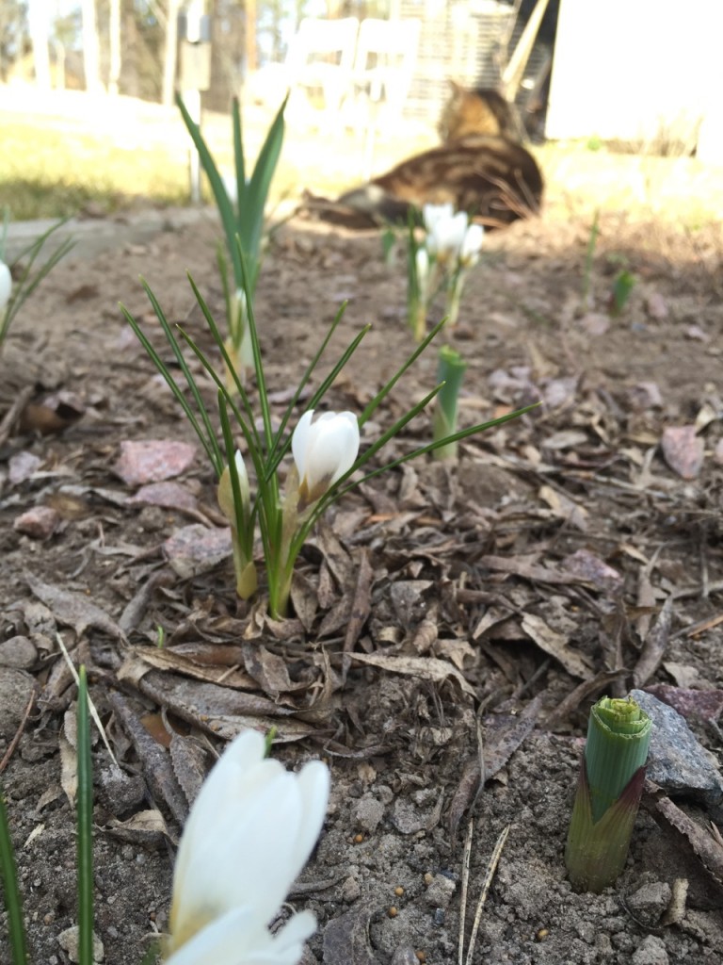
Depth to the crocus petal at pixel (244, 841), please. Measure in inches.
8 inches
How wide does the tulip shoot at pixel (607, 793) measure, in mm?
13 millimetres
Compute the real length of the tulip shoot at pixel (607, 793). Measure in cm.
4 centimetres
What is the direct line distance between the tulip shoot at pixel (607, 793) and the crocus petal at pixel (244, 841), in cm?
9 centimetres
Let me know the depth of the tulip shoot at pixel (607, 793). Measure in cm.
25 centimetres
